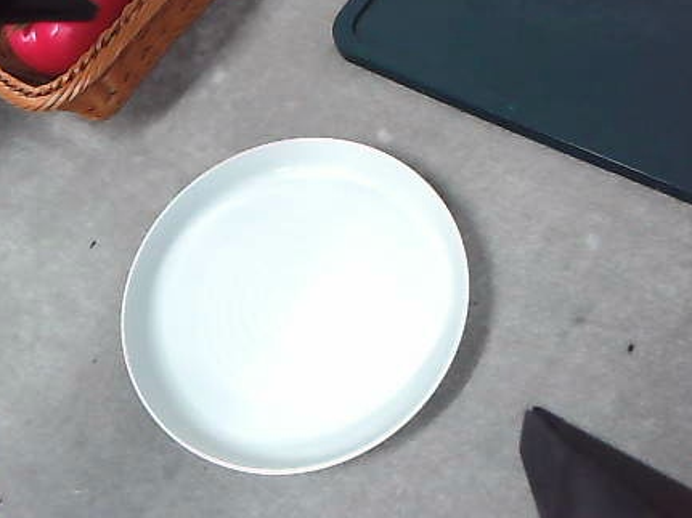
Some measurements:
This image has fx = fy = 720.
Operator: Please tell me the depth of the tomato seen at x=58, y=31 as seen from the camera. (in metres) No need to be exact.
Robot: 0.45 m
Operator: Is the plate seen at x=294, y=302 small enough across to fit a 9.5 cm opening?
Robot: no
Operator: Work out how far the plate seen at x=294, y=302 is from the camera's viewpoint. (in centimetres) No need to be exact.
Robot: 38 cm
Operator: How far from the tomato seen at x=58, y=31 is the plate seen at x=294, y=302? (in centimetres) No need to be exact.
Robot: 23 cm
